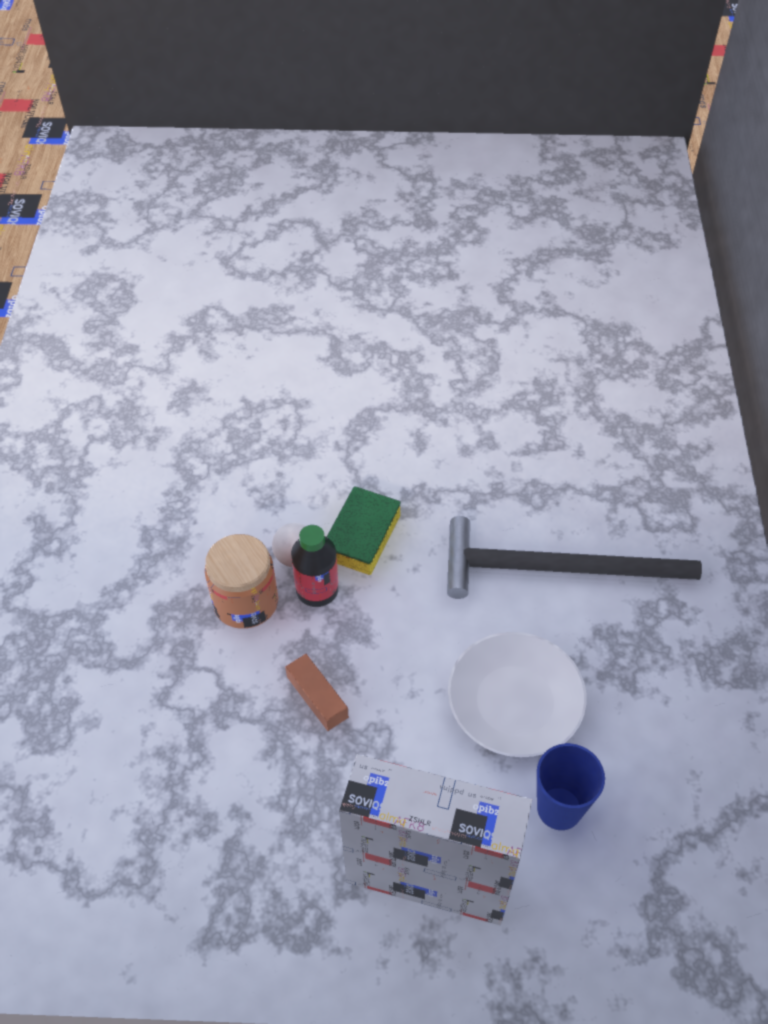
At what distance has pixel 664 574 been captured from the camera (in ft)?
4.558

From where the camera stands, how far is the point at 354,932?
1151 millimetres

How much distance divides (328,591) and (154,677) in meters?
0.234

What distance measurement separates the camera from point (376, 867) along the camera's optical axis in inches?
43.76

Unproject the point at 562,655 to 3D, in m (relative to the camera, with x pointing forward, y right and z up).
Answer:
(1.315, 0.213, -0.171)

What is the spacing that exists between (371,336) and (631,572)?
1.791 feet

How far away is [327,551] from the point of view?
4.316ft

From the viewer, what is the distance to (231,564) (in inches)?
51.27

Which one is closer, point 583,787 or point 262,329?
point 583,787

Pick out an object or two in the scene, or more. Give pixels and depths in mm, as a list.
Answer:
- box (432, 838): 1001 mm
- hammer (551, 562): 1393 mm

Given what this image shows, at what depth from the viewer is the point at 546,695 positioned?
1.305 m

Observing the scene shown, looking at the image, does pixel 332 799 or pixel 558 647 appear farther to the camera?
pixel 558 647

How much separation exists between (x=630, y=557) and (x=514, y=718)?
266 mm

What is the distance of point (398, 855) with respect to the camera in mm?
1064

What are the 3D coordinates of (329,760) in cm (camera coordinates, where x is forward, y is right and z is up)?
(126.3, -6.2, -28.5)

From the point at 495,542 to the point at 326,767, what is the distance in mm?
375

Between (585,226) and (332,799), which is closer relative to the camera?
(332,799)

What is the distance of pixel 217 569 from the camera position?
1298mm
